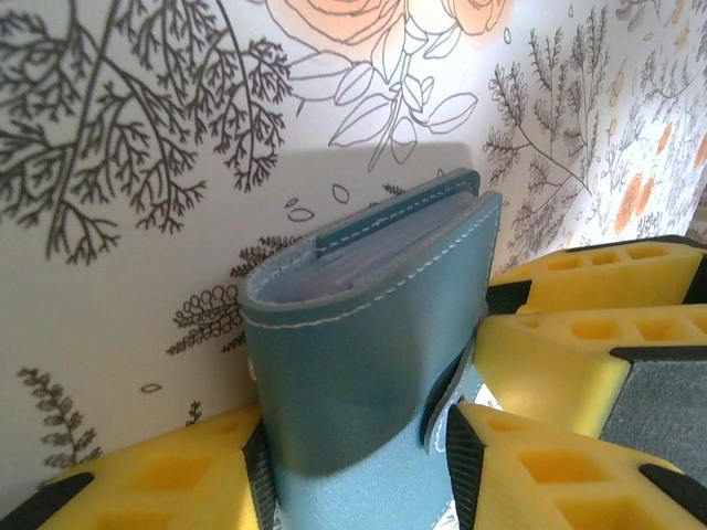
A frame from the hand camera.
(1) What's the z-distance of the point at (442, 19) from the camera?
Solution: I'd say 9.1 cm.
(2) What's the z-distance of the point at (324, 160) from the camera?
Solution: I'd say 8.1 cm.
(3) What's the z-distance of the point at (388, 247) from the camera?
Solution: I'd say 8.7 cm.
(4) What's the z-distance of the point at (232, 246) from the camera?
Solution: I'd say 7.3 cm.
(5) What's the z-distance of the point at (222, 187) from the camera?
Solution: I'd say 6.8 cm.
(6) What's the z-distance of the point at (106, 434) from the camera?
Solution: I'd say 6.8 cm.
